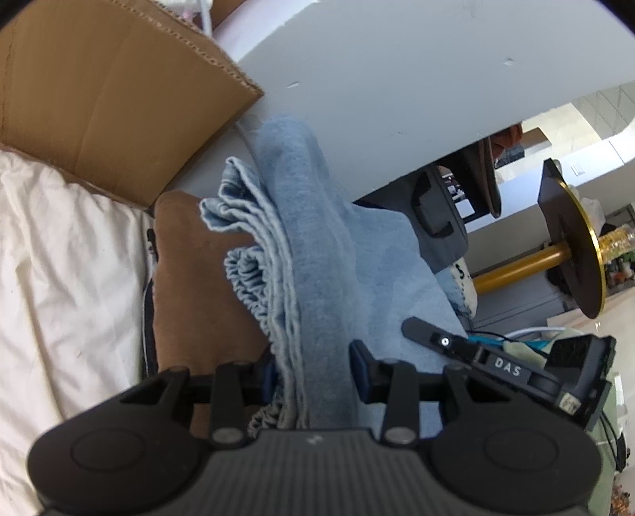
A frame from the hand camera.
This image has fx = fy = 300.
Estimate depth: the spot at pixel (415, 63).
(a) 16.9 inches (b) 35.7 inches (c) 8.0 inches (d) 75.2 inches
c
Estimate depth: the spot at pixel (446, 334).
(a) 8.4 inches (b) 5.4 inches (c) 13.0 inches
a
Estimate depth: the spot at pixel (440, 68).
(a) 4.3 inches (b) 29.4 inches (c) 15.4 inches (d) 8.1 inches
d
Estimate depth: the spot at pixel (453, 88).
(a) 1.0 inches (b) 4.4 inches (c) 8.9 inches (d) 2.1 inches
c
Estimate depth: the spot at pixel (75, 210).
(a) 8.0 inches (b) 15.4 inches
a
